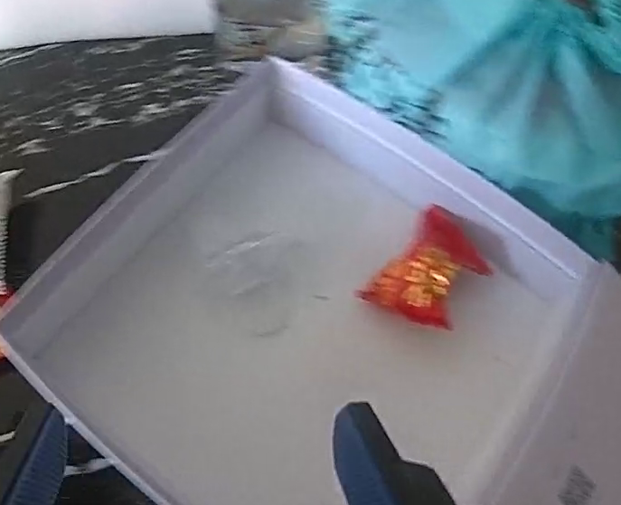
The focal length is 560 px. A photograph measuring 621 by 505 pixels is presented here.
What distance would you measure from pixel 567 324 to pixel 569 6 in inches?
5.91

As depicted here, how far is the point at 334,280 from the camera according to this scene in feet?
1.016

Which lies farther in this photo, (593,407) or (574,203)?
(574,203)

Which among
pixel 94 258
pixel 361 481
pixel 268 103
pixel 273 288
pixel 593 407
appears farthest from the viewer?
pixel 268 103

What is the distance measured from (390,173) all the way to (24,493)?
0.280 meters

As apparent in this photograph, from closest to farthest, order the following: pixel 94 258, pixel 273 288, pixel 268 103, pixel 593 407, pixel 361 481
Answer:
pixel 361 481
pixel 593 407
pixel 94 258
pixel 273 288
pixel 268 103

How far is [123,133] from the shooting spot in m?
0.352

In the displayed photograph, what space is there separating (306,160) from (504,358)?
0.168 metres

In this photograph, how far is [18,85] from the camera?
36.7 centimetres

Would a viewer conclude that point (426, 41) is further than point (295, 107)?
No

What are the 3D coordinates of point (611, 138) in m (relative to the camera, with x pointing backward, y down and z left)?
(-0.238, -0.054, -0.148)

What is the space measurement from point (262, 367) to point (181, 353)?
0.043m

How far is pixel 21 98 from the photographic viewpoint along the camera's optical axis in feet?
1.185

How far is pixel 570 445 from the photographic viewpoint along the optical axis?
8.93 inches

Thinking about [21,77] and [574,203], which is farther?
[21,77]

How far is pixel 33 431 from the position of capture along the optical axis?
0.307ft

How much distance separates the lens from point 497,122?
239mm

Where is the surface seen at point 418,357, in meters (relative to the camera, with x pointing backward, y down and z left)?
(-0.294, 0.056, -0.059)

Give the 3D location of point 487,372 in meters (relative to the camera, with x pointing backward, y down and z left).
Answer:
(-0.294, 0.065, -0.100)

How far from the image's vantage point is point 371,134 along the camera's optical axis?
0.316 m

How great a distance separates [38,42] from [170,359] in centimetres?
29.0

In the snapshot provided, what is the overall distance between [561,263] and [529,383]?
0.231ft

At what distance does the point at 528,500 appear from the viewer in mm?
212
